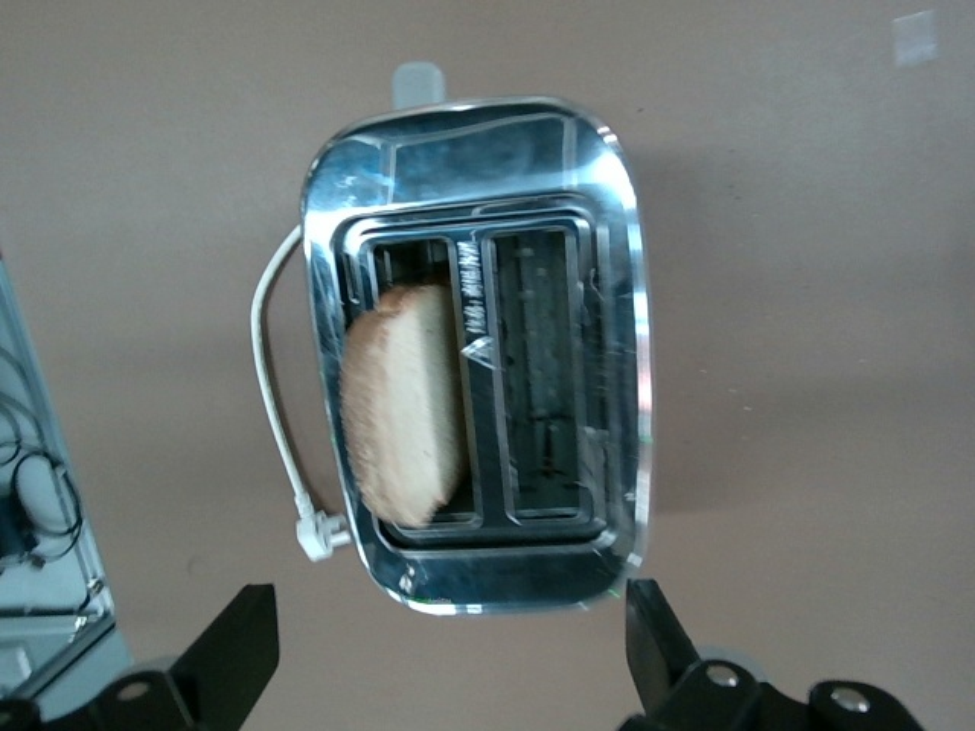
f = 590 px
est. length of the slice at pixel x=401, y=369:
0.104 m.
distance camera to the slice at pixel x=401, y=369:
0.244 m.
